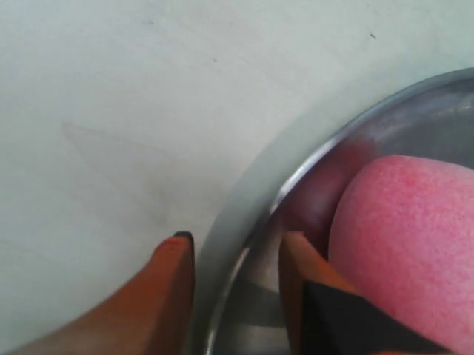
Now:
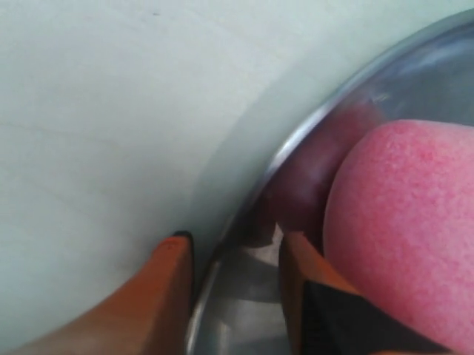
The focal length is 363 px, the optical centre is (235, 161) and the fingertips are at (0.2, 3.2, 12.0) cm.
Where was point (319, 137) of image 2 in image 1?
[328, 164]
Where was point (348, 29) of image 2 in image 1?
[359, 79]
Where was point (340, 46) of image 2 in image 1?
[352, 92]
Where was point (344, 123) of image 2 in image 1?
[349, 155]
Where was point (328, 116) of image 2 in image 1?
[336, 147]
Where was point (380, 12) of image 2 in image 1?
[385, 68]
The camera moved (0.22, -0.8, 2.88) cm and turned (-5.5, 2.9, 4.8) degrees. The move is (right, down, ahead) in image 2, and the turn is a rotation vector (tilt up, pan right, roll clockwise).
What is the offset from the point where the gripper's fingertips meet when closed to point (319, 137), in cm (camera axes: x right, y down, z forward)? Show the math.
Same point in image 1: (328, 164)
Lens distortion: small
Without the rotation = (328, 164) rotated by (5.5, -2.9, -4.8) degrees = (308, 122)
Parallax in y = 122 - 137 = -15 px
Pixels from centre = 122 - 161 = -39 px
Depth = (focal length × move down - pixels from centre × move ahead) / parallax = (363 × (-0.8) - (-39) × 2.88) / (-15) = (-290.4 - (-112.32)) / (-15) = -178.08 / (-15) = 11.9 cm
Right of the camera = (x - centre x) × depth / focal length = (319 - 235) × 11.9 / 363 = 2.8 cm
Down from the camera = (y - centre y) × depth / focal length = (137 - 161) × 11.9 / 363 = -0.8 cm
Offset = (right, down, depth) - fingertips = (2.8, -0.8, 11.9) - (0.2, 3.2, 12.0) = (2.6, -4.0, -0.1) cm
If I closed now, would that point be between the fingertips? no
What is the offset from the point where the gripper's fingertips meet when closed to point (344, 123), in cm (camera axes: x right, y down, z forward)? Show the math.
Same point in image 1: (349, 155)
Lens distortion: small
Without the rotation = (349, 155) rotated by (5.5, -2.9, -4.8) degrees = (328, 112)
Parallax in x = 328 - 344 = -16 px
Pixels from centre = 328 - 235 = 93 px
Depth = (focal length × move right - pixels from centre × move ahead) / parallax = (363 × 0.22 - 93 × 2.88) / (-16) = (79.86 - 267.84) / (-16) = -187.98 / (-16) = 11.7 cm
Right of the camera = (x - centre x) × depth / focal length = (344 - 235) × 11.7 / 363 = 3.5 cm
Down from the camera = (y - centre y) × depth / focal length = (123 - 161) × 11.7 / 363 = -1.2 cm
Offset = (right, down, depth) - fingertips = (3.5, -1.2, 11.7) - (0.2, 3.2, 12.0) = (3.3, -4.4, -0.3) cm
If I closed now, would that point be between the fingertips? no
